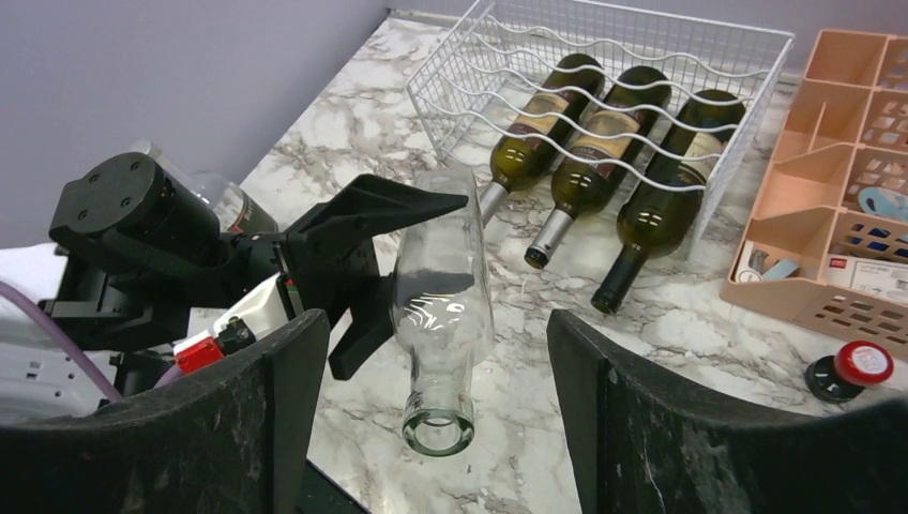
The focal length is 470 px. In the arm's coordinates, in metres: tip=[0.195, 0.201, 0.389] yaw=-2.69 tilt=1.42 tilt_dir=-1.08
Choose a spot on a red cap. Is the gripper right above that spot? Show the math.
Red cap: pixel (865, 366)
Where the gripper would land: (549, 467)
Gap right in the picture: about 0.266 m
Gap up in the picture: about 0.056 m
Picture right, in the arm's axes = (cos(yaw), sin(yaw)) = (cos(-2.69), sin(-2.69)) = (-0.900, -0.436)
Picture up, in the arm's axes = (-sin(yaw), cos(yaw)) = (0.436, -0.900)
Move = gap right * picture right + gap up * picture up = 0.266 * (-0.900, -0.436) + 0.056 * (0.436, -0.900) = (-0.215, -0.166) m
New position = tip + move = (0.195, 0.201) + (-0.215, -0.166) = (-0.020, 0.035) m
Length of the move = sqrt((-0.215)^2 + (-0.166)^2) = 0.272 m
Lined up (within 0.02 m)? 0.272 >= 0.02, so no
